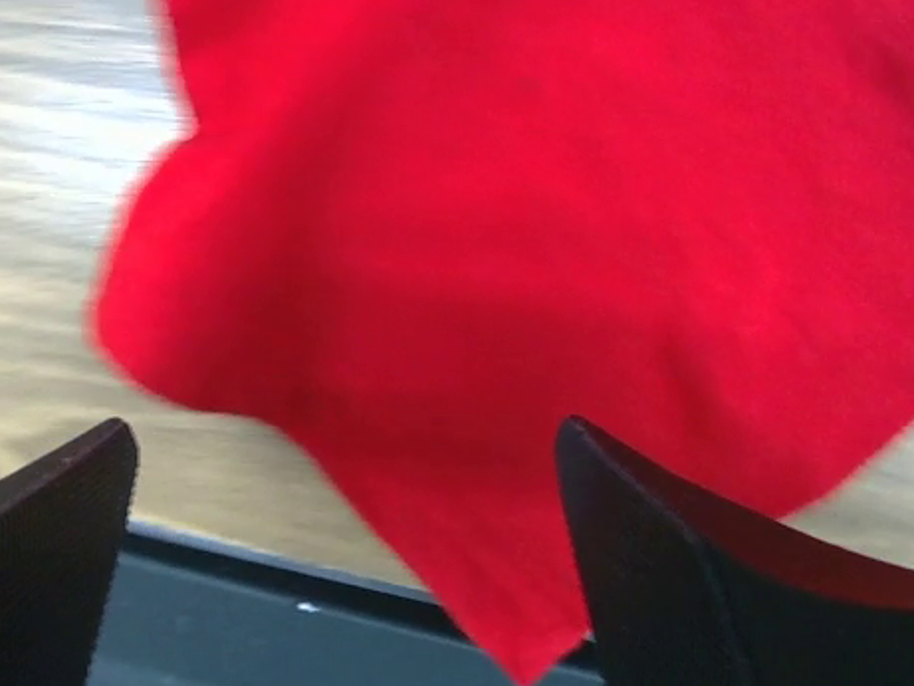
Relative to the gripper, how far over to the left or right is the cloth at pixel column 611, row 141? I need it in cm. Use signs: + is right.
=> 5.0
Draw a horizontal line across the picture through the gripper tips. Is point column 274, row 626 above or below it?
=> below
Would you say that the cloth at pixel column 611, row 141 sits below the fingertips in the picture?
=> no
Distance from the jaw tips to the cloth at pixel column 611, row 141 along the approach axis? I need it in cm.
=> 3.6
